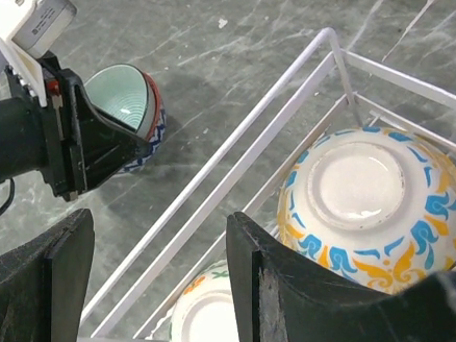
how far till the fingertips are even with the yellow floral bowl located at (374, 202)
For the fingertips to be even with the yellow floral bowl located at (374, 202), the arm must advance 0.050 m.

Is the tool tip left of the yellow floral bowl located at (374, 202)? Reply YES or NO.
YES

